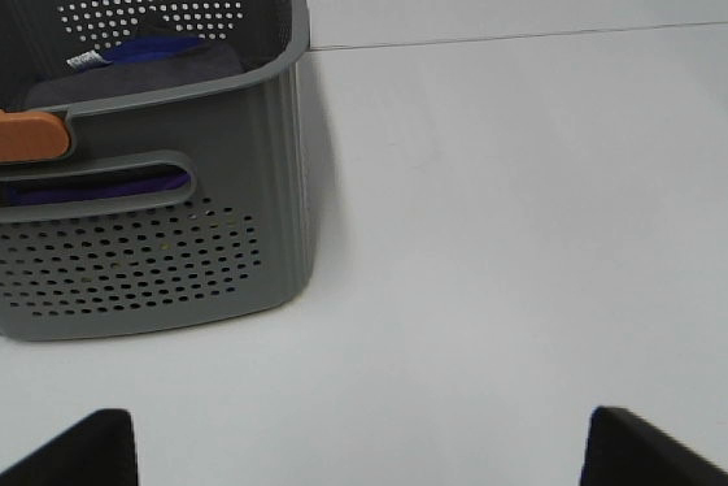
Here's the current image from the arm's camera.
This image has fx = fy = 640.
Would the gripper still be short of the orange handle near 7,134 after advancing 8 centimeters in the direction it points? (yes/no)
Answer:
Yes
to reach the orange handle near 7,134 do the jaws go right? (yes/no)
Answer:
No
